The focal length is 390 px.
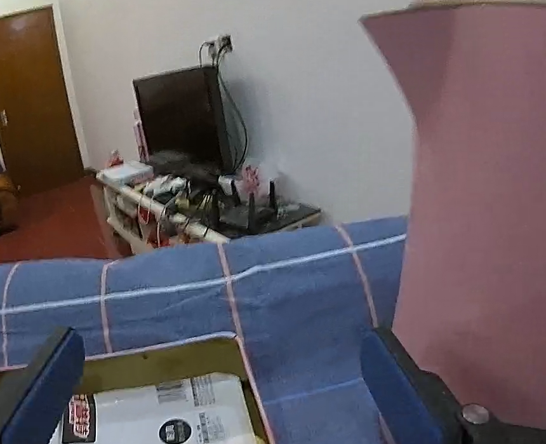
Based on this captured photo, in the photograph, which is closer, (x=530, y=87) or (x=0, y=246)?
(x=530, y=87)

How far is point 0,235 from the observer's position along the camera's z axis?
271.7cm

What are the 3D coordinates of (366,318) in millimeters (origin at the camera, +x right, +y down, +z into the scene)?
(63, 64, 252)

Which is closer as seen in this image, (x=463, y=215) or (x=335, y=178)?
(x=463, y=215)

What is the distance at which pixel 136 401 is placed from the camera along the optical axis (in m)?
0.214

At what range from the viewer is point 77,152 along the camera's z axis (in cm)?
402.9

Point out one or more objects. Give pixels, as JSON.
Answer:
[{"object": "tray", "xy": [253, 396]}]

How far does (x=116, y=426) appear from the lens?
0.654 ft

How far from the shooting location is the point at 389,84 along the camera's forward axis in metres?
1.013

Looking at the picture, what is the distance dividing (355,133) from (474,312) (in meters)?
1.112

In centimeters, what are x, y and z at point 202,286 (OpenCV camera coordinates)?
(-4.8, 4.4, 26.0)

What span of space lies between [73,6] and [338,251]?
3953mm

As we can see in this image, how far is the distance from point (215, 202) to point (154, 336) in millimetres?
1209

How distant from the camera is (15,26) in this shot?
10.350 feet

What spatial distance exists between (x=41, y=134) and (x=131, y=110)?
1889mm

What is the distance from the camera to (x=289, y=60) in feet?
4.156

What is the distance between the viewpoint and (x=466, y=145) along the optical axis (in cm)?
10.4

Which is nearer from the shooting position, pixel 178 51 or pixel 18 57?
pixel 178 51
